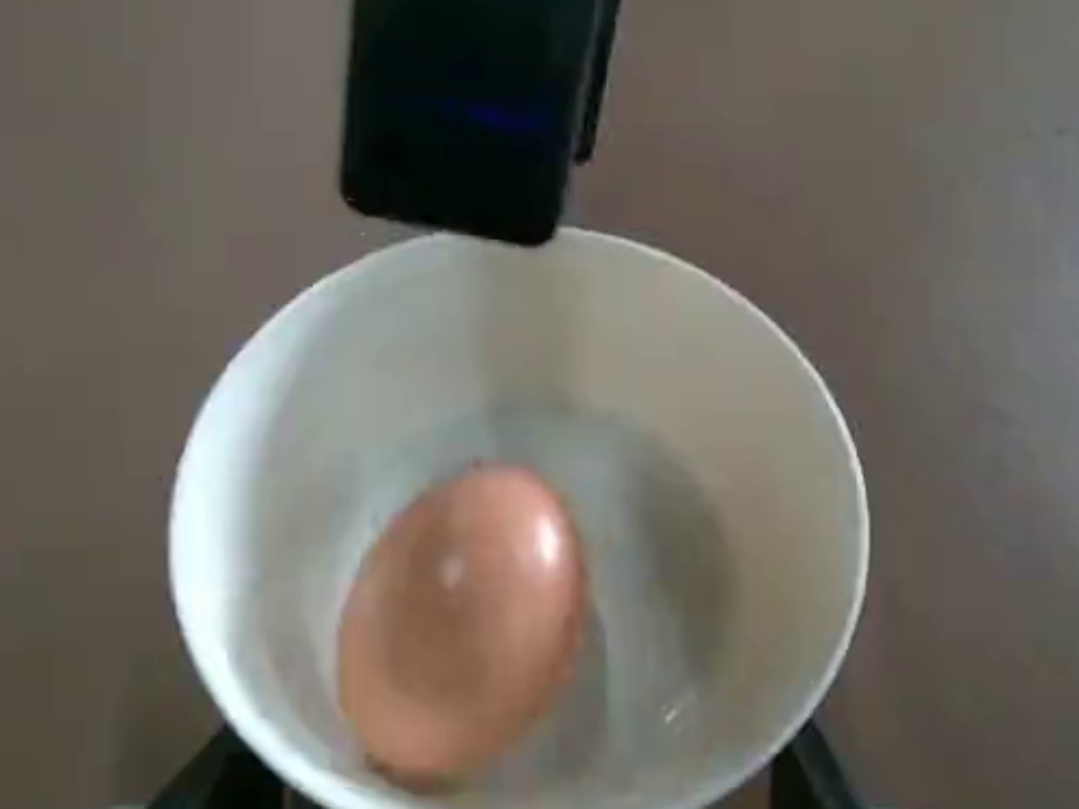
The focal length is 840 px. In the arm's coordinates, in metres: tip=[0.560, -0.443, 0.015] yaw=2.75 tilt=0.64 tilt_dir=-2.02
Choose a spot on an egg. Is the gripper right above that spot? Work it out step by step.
Egg: pixel (465, 613)
Going straight down, the gripper lands at: (531, 725)
Offset right in the image: about -0.011 m
Offset up in the image: about 0.015 m
Image right, in the arm's axes = (cos(yaw), sin(yaw)) = (cos(2.75), sin(2.75)) = (-0.924, 0.382)
Image up, in the arm's axes = (-sin(yaw), cos(yaw)) = (-0.382, -0.924)
Move = offset right * image right + offset up * image up = -0.011 * (-0.924, 0.382) + 0.015 * (-0.382, -0.924) = (0.004, -0.018) m
New position = tip + move = (0.560, -0.443) + (0.004, -0.018) = (0.564, -0.461) m
Distance to move = sqrt(0.004^2 + (-0.018)^2) = 0.018 m
Lined up (within 0.02 m)? 0.018 < 0.02, so yes
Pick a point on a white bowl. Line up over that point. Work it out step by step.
White bowl: pixel (588, 357)
Going straight down, the gripper lands at: (531, 725)
Offset right in the image: about 0.009 m
Offset up in the image: about 0.082 m
Image right, in the arm's axes = (cos(yaw), sin(yaw)) = (cos(2.75), sin(2.75)) = (-0.924, 0.382)
Image up, in the arm's axes = (-sin(yaw), cos(yaw)) = (-0.382, -0.924)
Move = offset right * image right + offset up * image up = 0.009 * (-0.924, 0.382) + 0.082 * (-0.382, -0.924) = (-0.040, -0.072) m
New position = tip + move = (0.560, -0.443) + (-0.040, -0.072) = (0.520, -0.515) m
Distance to move = sqrt((-0.040)^2 + (-0.072)^2) = 0.082 m
Lined up before moving (within 0.02 m)? 0.082 >= 0.02, so no
